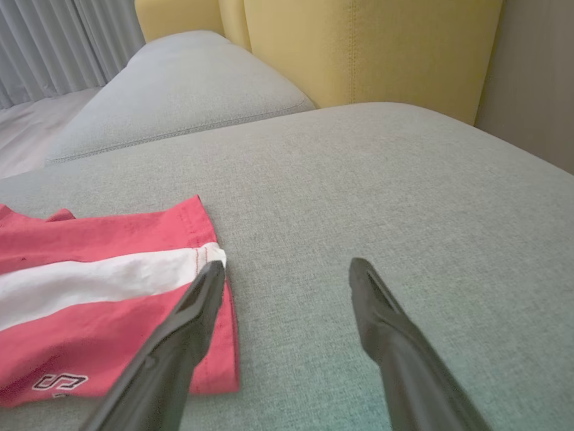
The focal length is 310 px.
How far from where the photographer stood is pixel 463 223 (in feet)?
0.699

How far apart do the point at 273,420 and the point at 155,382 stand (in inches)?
3.45

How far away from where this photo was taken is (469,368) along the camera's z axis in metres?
0.137

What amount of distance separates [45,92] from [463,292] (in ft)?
13.571

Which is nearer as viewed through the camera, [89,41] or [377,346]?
[377,346]

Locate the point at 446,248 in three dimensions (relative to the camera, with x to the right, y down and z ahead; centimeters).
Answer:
(10.1, 2.1, 19.5)

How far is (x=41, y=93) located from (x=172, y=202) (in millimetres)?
3957

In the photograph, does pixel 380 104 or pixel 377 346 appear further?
pixel 380 104

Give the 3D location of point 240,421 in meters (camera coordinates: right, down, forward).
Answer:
(-0.021, 0.091, 0.128)

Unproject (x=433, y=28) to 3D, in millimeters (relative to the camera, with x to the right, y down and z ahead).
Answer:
(244, -312, 542)

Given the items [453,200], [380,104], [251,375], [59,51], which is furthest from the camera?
[59,51]

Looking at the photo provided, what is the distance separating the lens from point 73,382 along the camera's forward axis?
0.135 meters

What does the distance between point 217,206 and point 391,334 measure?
0.647 feet

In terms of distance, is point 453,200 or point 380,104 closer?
point 453,200

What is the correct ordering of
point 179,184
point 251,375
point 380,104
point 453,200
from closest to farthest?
point 251,375 < point 453,200 < point 179,184 < point 380,104

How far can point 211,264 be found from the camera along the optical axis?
0.331 feet

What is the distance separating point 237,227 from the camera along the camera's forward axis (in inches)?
8.84

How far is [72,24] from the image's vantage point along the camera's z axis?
2.988 m

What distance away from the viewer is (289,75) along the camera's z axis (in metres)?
0.871

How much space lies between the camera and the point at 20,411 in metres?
0.136

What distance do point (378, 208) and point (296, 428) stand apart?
15.8 centimetres

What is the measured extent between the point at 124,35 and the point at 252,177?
3703 millimetres

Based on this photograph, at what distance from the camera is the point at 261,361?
0.148 m
